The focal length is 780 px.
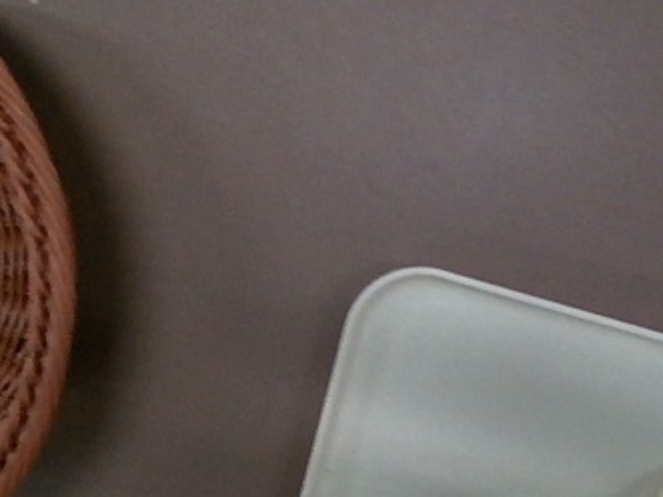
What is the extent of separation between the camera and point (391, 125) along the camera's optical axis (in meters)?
0.34

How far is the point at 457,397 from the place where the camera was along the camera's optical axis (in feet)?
1.09

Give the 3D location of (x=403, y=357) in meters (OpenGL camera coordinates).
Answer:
(0.032, -0.048, -0.338)

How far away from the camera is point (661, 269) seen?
31.3 centimetres

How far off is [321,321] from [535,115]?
0.420 ft

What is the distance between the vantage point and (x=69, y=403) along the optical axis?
0.38 m

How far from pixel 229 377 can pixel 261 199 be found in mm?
84

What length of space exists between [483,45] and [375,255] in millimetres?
99

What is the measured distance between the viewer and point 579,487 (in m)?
0.32

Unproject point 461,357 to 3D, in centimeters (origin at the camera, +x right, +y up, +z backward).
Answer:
(5.7, -4.8, -33.2)

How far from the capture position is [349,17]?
33.9 centimetres

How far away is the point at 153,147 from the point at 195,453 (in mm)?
144

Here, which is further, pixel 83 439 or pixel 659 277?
pixel 83 439

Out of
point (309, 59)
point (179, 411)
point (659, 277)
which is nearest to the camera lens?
point (659, 277)

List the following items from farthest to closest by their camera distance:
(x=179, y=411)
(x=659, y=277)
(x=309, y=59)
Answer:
(x=179, y=411), (x=309, y=59), (x=659, y=277)

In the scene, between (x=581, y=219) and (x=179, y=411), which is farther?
(x=179, y=411)

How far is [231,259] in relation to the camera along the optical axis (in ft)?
1.17

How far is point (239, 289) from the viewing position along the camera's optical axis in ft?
1.17

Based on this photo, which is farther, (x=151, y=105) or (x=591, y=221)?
(x=151, y=105)

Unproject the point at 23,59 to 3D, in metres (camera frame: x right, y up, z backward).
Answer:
(-0.143, 0.087, -0.375)

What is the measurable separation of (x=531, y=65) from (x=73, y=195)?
0.22m

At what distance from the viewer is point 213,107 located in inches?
13.99

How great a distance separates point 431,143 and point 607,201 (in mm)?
77
